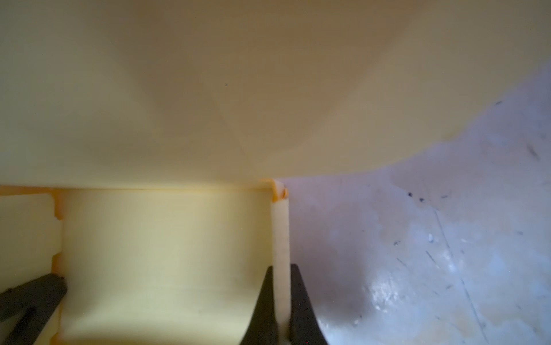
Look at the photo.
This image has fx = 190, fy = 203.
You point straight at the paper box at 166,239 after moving 6.3 cm left and 0.4 cm up.
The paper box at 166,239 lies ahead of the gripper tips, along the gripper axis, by 2.0 cm.
